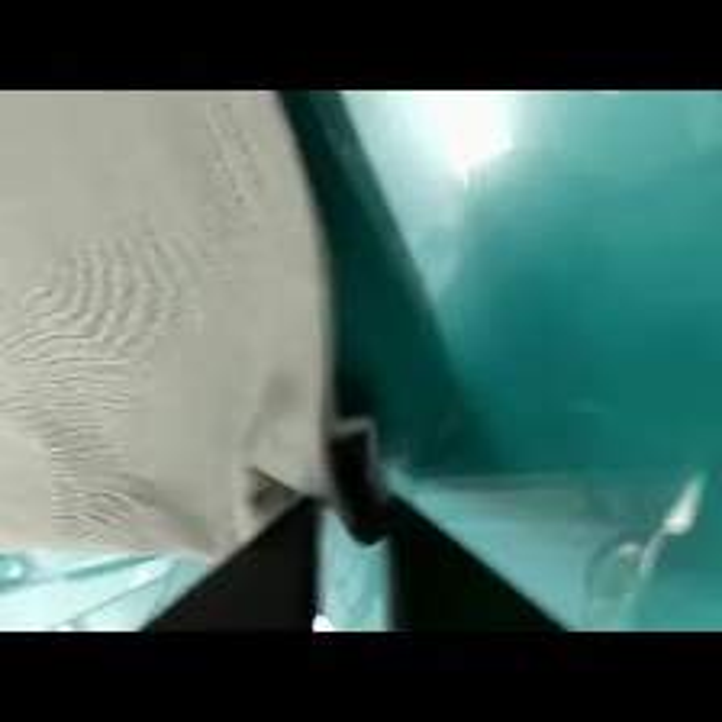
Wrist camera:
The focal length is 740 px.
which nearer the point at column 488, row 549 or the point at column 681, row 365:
point at column 681, row 365
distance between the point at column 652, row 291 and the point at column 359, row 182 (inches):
2.0
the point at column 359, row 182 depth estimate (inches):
4.9
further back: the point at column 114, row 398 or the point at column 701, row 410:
point at column 114, row 398
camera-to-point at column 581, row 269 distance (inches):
4.5
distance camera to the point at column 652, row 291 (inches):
4.4
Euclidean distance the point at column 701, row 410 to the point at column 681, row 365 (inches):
0.4
